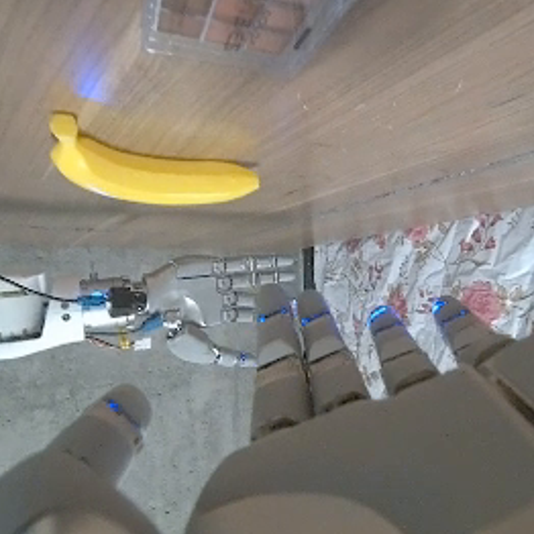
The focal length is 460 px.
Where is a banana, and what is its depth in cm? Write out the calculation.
Position in the image: (164, 182)
Endpoints: (55, 145), (235, 199)
Size in the image = sqrt((235 - 55)^2 + (199 - 145)^2) = 188 px
Physical size: about 14.2 cm
Distance from the camera = focal length * physical size / size in the image = 460 * 14.2 / 188 = 34.7 cm
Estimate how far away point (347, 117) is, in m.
0.32
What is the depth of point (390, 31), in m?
0.22
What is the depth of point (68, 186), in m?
0.47
